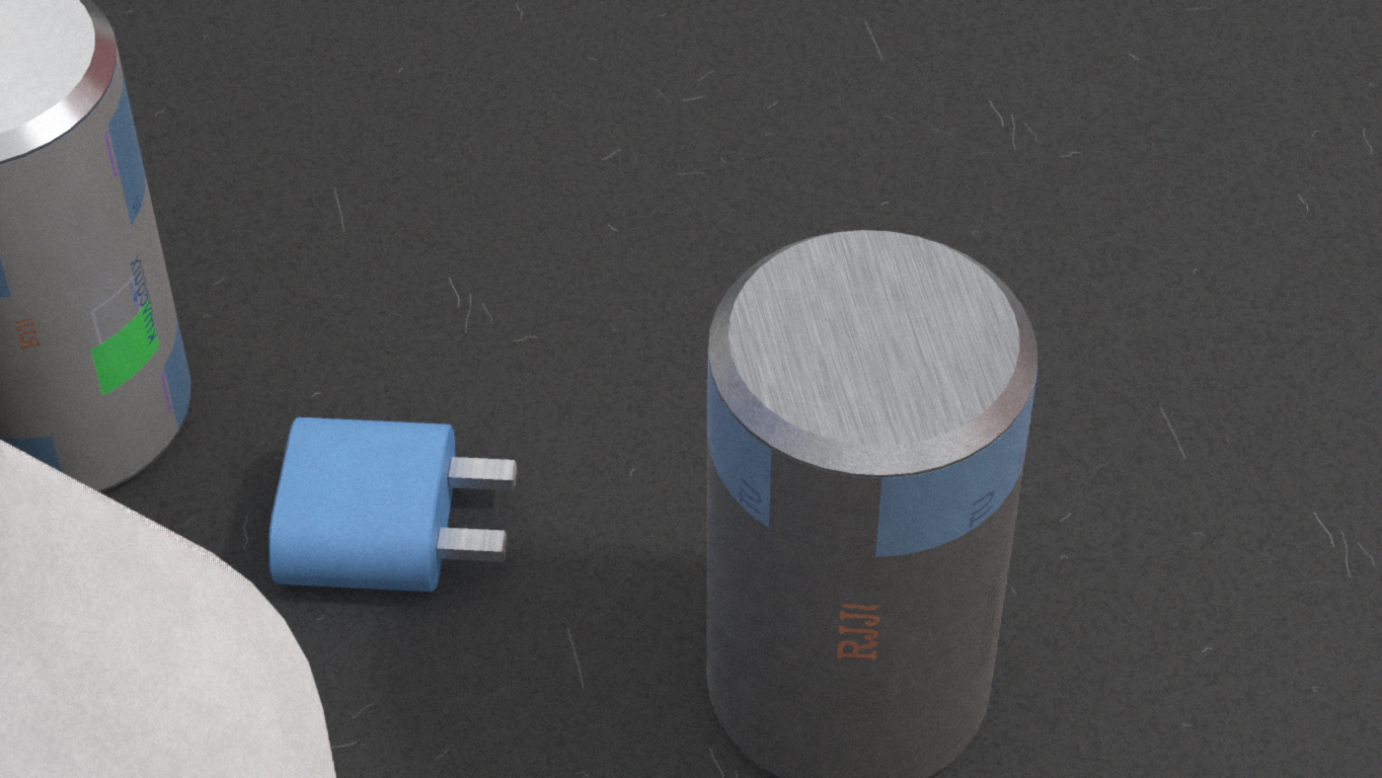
1. What is the depth value of the charger seen at (376, 505)? (Unit: meters) Format: JSON
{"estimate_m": 0.624}
2. From the camera's point of view, is the point at (402, 711) or the can seen at (862, 502) farther away? Format: JSON
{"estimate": "point at (402, 711)"}
3. I need to know: is the point at (1270, 608) over 1 metre from the camera? Format: JSON
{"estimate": false}
4. From the charger seen at (376, 505), how far is the can seen at (862, 502)? (Unit: meters) Format: JSON
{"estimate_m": 0.156}
5. Report the depth value at the point at (837, 563). (Unit: meters) Format: JSON
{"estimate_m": 0.526}
6. how far away is the point at (1, 220) from the camera in this shot
(Unit: meters) Format: JSON
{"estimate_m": 0.574}
7. Please compute the straight-line distance between the point at (542, 577) and the point at (1270, 608). (Unit: meters) Format: JSON
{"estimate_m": 0.175}
8. Estimate depth: the point at (317, 174). (Unit: meters) Format: JSON
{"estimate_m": 0.728}
